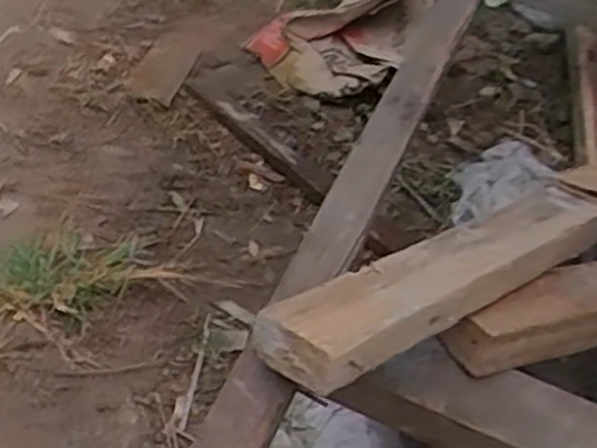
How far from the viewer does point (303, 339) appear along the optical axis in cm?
46.3

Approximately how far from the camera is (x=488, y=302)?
585 millimetres

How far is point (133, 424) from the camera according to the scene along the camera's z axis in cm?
75.3

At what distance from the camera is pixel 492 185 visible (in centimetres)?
100.6

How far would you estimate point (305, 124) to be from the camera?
1080 mm

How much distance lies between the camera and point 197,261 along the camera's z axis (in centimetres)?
90.2

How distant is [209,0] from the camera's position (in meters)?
1.240

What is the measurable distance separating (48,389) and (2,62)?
19.68 inches

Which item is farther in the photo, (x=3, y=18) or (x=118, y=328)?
(x=3, y=18)

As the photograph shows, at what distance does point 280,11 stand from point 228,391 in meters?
0.823

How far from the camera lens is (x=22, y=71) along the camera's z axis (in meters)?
1.068

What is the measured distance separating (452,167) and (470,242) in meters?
0.423

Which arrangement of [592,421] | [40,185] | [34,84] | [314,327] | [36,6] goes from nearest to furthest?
1. [314,327]
2. [592,421]
3. [40,185]
4. [34,84]
5. [36,6]

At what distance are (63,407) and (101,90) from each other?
0.449 metres

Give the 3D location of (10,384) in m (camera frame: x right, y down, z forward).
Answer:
(-0.260, 0.145, 0.756)

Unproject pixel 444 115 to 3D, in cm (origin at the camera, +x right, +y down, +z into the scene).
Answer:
(18.9, -14.1, 110.2)

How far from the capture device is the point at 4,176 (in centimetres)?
94.0

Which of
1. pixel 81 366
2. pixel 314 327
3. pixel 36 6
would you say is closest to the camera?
pixel 314 327

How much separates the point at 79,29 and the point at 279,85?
281 mm

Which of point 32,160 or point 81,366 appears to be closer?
point 81,366

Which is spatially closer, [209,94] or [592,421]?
[592,421]

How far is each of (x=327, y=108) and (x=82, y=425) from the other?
53.3 cm

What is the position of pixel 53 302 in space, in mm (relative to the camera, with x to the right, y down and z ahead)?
(-235, 76, 808)
